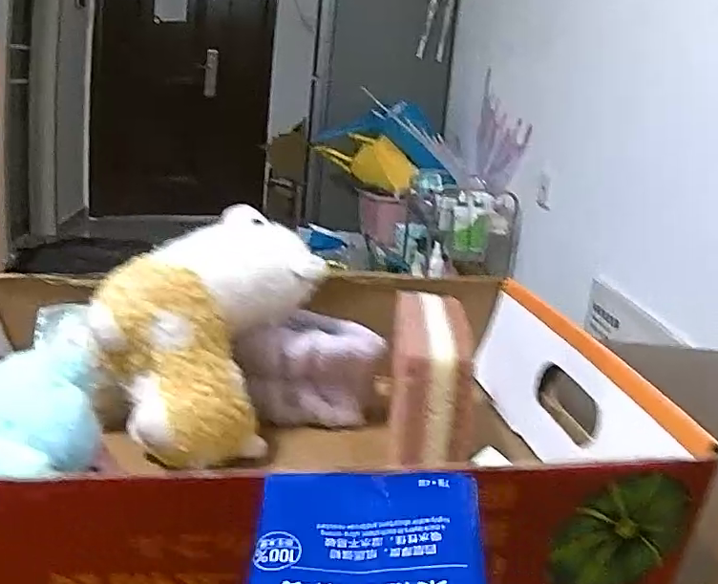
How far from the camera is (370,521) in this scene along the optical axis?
0.152 metres

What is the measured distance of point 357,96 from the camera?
291.9 centimetres

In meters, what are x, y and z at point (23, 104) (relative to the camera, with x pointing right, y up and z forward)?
(-1.793, 1.087, 3.501)

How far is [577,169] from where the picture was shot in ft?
5.381

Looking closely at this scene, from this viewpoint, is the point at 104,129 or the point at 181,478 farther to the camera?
the point at 104,129

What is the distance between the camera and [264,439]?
363 millimetres

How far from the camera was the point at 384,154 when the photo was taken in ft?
8.483

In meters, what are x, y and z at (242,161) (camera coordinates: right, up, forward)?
(-0.760, 0.883, 4.661)

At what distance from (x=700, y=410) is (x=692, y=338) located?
73.0cm

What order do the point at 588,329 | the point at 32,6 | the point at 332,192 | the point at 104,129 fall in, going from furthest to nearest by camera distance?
1. the point at 104,129
2. the point at 32,6
3. the point at 332,192
4. the point at 588,329

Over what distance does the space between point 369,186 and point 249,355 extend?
2.401 metres

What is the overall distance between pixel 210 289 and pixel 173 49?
14.741ft

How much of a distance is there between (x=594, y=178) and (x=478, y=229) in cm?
42.1

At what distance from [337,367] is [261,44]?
444.6 centimetres

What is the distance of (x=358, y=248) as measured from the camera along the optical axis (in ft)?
9.276

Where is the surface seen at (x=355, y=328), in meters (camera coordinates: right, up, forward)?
(-0.002, -0.019, 0.384)

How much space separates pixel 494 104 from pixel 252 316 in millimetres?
2127

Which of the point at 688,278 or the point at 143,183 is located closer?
the point at 688,278

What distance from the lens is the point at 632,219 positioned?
1355 millimetres

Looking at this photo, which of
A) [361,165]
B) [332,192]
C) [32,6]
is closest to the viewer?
[361,165]

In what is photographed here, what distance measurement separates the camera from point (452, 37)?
2.874 m

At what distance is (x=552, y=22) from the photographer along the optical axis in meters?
1.819
